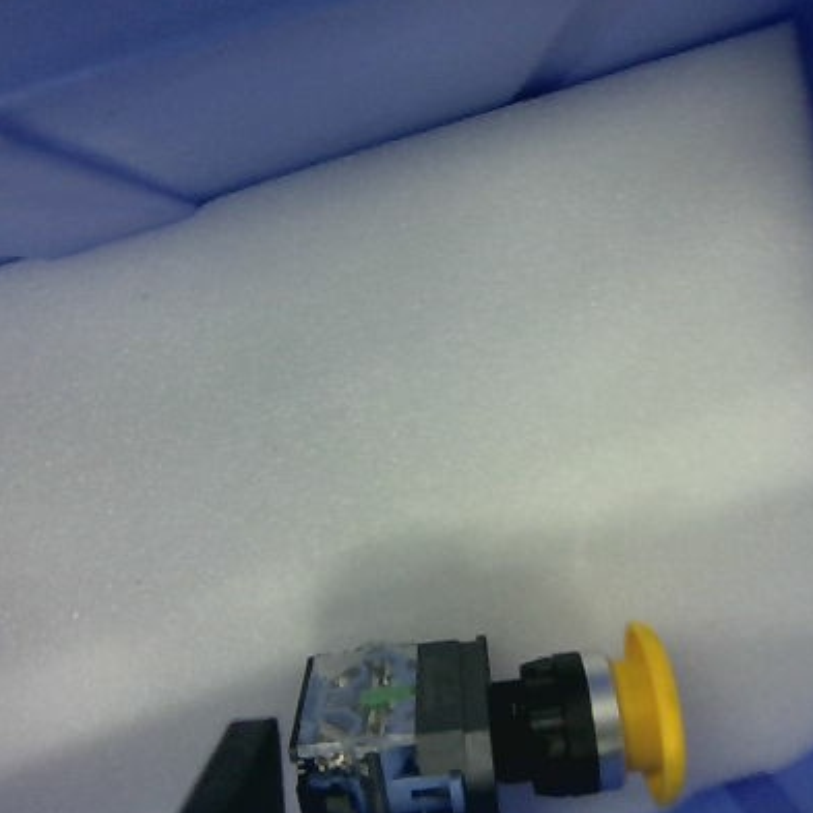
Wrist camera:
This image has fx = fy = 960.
gripper lateral delta to the yellow cap:
Right: 1.7 centimetres.
gripper lateral delta to the blue bin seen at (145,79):
Left: 5.0 centimetres.
axial distance tip to the yellow cap:
2.8 centimetres.
vertical fingertip jog to the blue bin in wrist frame:
Up: 9.7 centimetres.
